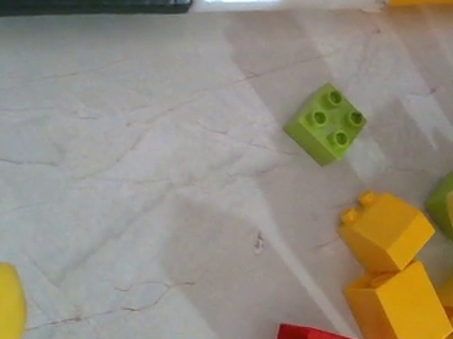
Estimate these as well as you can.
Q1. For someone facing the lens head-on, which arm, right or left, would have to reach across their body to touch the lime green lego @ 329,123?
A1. right

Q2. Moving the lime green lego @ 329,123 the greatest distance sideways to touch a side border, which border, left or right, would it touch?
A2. left

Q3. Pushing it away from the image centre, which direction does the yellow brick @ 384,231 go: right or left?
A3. right

